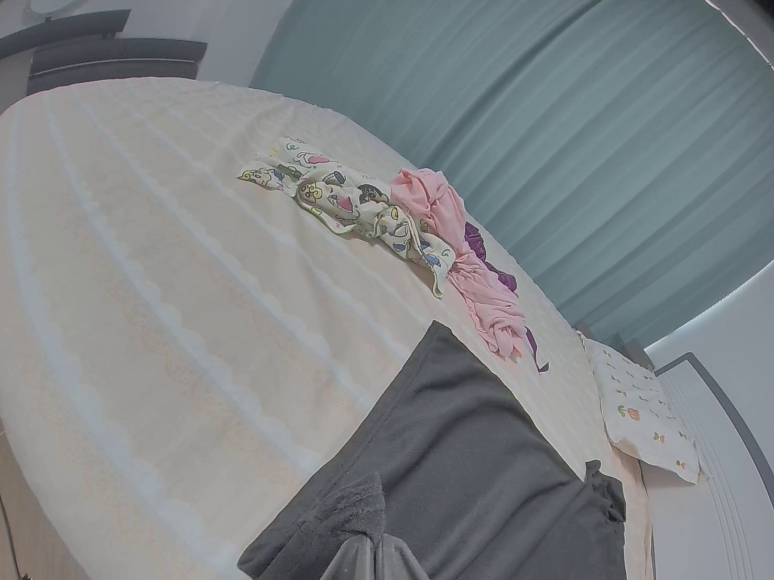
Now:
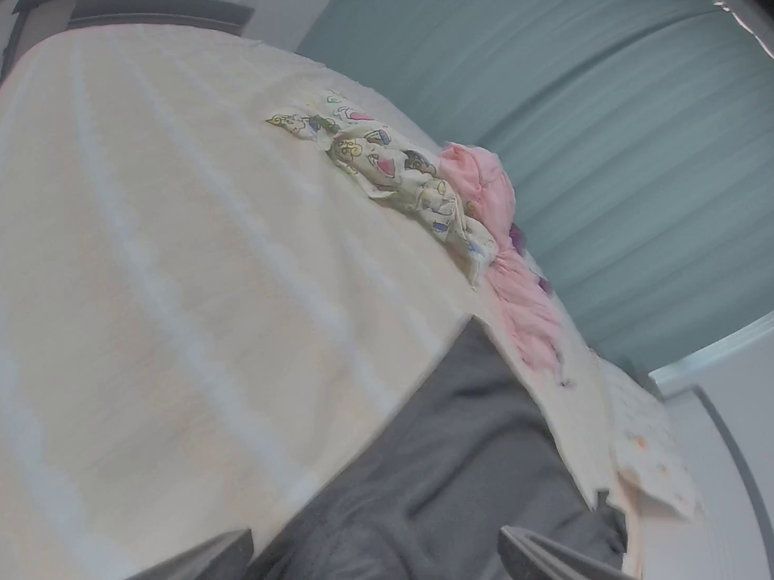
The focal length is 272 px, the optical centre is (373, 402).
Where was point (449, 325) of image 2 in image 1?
[415, 334]
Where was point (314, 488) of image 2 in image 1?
[316, 466]
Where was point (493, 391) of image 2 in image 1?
[461, 382]
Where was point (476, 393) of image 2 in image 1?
[442, 385]
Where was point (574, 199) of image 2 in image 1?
[537, 187]
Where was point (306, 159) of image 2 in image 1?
[277, 210]
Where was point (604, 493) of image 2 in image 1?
[594, 464]
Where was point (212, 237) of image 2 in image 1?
[217, 296]
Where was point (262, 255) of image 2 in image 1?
[257, 304]
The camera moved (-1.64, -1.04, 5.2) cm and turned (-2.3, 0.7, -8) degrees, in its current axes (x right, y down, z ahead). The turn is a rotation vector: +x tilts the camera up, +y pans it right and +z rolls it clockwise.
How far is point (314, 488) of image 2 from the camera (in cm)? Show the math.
In image 1: (316, 466)
Lens distortion: small
Without the rotation = (316, 466) rotated by (2.3, -0.7, 8) degrees = (305, 446)
Shift in y = 446 - 488 = -42 px
Pixels from centre = 446 - 402 = 44 px
Depth = (focal length · move down - pixels from centre · move ahead) / shift = (272 · (-1.04) - 44 · 5.2) / (-42) = (-282.88 - 228.8) / (-42) = -511.68 / (-42) = 12.2 cm
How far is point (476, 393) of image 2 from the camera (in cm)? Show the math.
In image 1: (442, 385)
Lens distortion: small
Without the rotation = (442, 385) rotated by (2.3, -0.7, 8) degrees = (441, 384)
Shift in x = 441 - 476 = -35 px
Pixels from centre = 441 - 373 = 68 px
Depth = (focal length · move right - pixels from centre · move ahead) / shift = (272 · (-1.64) - 68 · 5.2) / (-35) = (-446.08 - 353.6) / (-35) = -799.68 / (-35) = 22.8 cm
